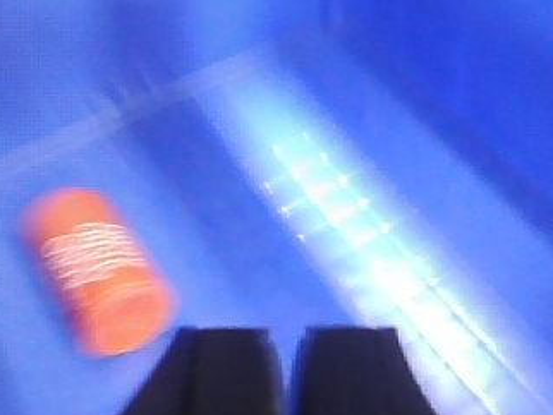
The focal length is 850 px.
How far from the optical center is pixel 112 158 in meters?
0.53

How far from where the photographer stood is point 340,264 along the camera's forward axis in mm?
463

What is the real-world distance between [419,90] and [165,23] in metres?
0.17

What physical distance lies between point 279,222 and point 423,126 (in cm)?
11.1

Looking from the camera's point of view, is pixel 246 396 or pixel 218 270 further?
pixel 218 270

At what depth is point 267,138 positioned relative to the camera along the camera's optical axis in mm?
528

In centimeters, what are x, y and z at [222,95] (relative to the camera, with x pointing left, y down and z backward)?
(3.7, -7.5, -56.4)

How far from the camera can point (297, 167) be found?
509mm

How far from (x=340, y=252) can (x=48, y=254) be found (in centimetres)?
15.6

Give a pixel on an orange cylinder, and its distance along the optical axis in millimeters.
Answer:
(95, 268), 429 millimeters

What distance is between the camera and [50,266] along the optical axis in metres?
0.46

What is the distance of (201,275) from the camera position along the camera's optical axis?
46.6cm

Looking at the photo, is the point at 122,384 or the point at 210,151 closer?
the point at 122,384

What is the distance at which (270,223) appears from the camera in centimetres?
48.3

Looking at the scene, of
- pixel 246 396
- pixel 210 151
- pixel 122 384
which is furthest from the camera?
pixel 210 151

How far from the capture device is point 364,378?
10.1 centimetres

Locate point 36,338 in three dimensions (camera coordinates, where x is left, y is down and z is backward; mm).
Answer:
(126, 68, -452)

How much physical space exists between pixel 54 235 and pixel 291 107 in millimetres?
175
